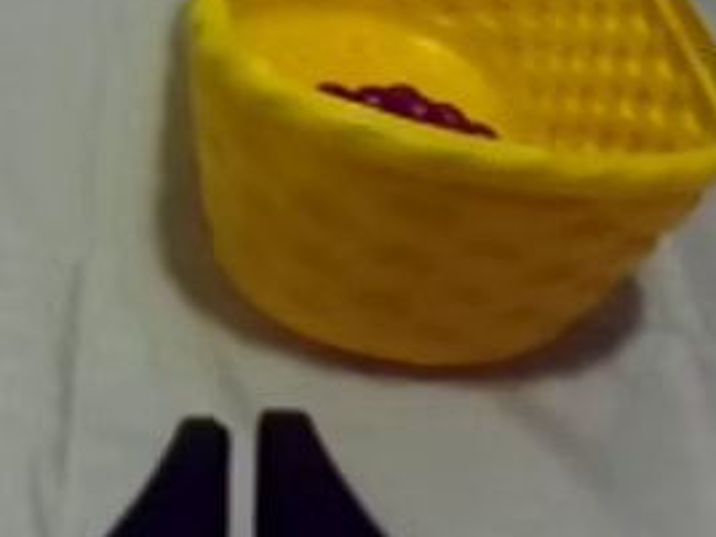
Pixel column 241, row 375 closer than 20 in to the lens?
Yes.
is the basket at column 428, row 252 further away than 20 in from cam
No.
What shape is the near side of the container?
Its near side is rounded, curving outward toward the camera.
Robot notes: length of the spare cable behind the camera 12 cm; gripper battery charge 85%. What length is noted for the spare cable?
The spare cable is noted as 12 cm long.
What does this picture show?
A yellow basket with something dark red and bumpy inside sits on a pale surface, with two dark gripper fingertips in front of it.
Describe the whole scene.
A yellow basket with a woven-looking texture stands on a whitish, slightly creased surface. A dark red, shiny, bumpy object is partly visible inside it, over the near rim. Two dark gripper fingers point up from the bottom edge of the photo, and the image is a little blurry.
